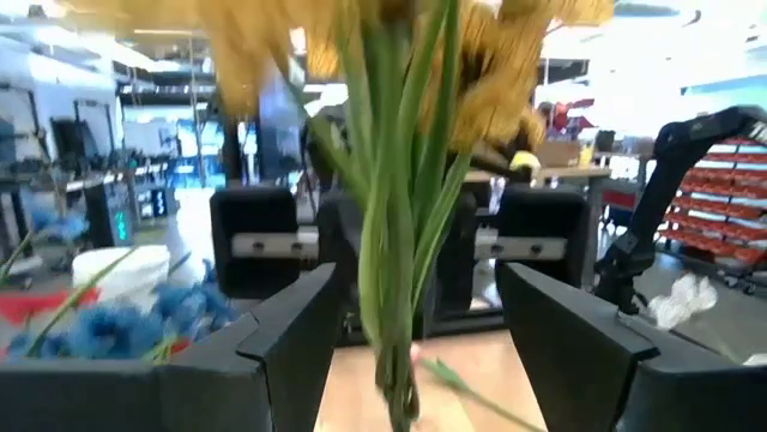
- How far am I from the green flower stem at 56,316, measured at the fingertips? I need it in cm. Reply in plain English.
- The Euclidean distance from the gripper fingertips to the green flower stem at 56,316 is 23.1 cm.
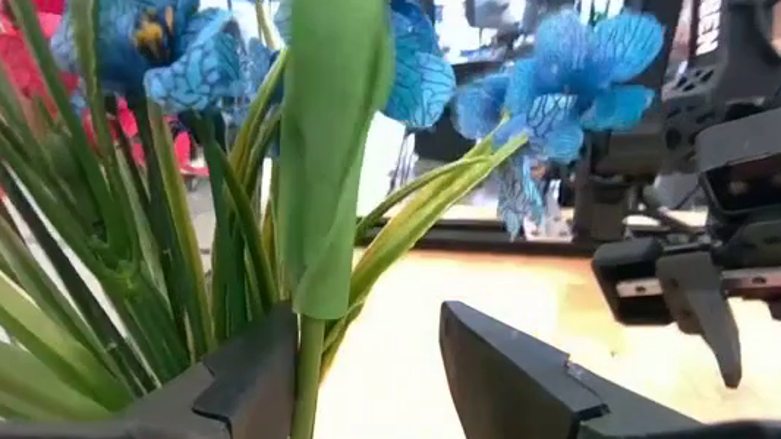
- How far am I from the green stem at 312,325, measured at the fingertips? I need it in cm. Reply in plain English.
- The Euclidean distance from the gripper fingertips to the green stem at 312,325 is 2.2 cm.
